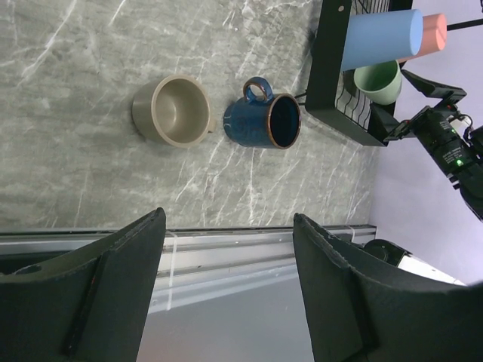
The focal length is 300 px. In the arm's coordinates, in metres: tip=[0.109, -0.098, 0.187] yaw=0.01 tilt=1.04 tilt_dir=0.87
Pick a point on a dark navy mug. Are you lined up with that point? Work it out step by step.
Dark navy mug: at (266, 122)
Spot straight below the gripper: (88, 179)
Error right in the image ≈ 0.158 m
Error up in the image ≈ 0.054 m
Image right, in the arm's axes = (cos(yaw), sin(yaw)) = (cos(0.01), sin(0.01)) = (1.000, 0.010)
Image up, in the arm's axes = (-sin(yaw), cos(yaw)) = (-0.010, 1.000)
Move = error right × image right + error up × image up = 0.158 × (1.000, 0.010) + 0.054 × (-0.010, 1.000) = (0.157, 0.056) m
Goal = tip + move = (0.109, -0.098) + (0.157, 0.056) = (0.266, -0.042) m
Length of the move = √(0.157² + 0.056²) = 0.167 m
Lined up (within 0.02 m)? 0.167 ≥ 0.02, so no
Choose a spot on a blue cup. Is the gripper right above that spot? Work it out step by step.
Blue cup: at (379, 37)
Spot straight below the gripper: (88, 179)
Error right in the image ≈ 0.359 m
Error up in the image ≈ 0.181 m
Image right, in the arm's axes = (cos(yaw), sin(yaw)) = (cos(0.01), sin(0.01)) = (1.000, 0.010)
Image up, in the arm's axes = (-sin(yaw), cos(yaw)) = (-0.010, 1.000)
Move = error right × image right + error up × image up = 0.359 × (1.000, 0.010) + 0.181 × (-0.010, 1.000) = (0.357, 0.185) m
Goal = tip + move = (0.109, -0.098) + (0.357, 0.185) = (0.466, 0.087) m
Length of the move = √(0.357² + 0.185²) = 0.402 m
Lined up (within 0.02 m)? 0.402 ≥ 0.02, so no
